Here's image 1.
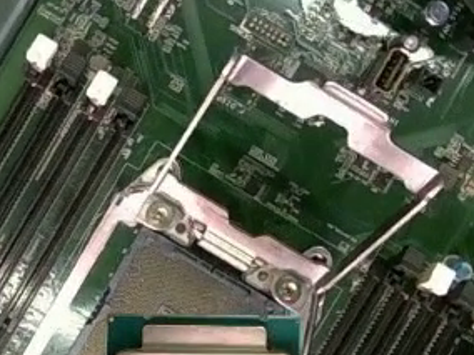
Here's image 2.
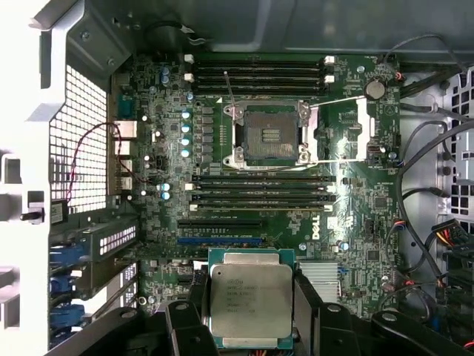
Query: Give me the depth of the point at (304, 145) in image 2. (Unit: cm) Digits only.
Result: 31.8
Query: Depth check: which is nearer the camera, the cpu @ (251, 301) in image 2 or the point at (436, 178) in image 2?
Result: cpu @ (251, 301) in image 2
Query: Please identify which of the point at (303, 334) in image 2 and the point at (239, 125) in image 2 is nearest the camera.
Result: point at (303, 334) in image 2
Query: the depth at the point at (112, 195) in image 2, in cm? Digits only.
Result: 29.3
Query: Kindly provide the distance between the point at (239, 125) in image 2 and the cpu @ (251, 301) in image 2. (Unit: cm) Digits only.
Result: 20.9
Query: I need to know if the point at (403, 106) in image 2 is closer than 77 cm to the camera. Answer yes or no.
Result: yes
